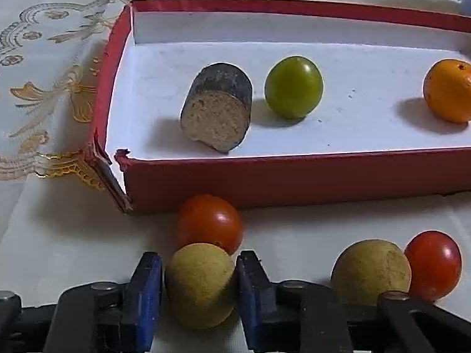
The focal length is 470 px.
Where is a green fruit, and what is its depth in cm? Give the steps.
Position in the image: (294, 84)
Edges: (271, 110), (315, 66)
Size in pixels = sqrt((315 - 271)**2 + (110 - 66)**2) = 62 px
True size ~ 3.5 cm
Depth = focal length * true size / size in pixels = 470 * 3.5 / 62 = 26.5 cm
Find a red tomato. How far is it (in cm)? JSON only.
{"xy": [432, 253], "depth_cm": 15.7}
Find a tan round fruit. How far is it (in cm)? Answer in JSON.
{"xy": [200, 270], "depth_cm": 13.8}
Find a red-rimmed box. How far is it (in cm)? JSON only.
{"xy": [166, 51], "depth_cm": 33.0}
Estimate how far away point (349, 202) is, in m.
0.205
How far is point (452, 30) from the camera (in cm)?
35.9
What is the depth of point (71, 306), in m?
0.090
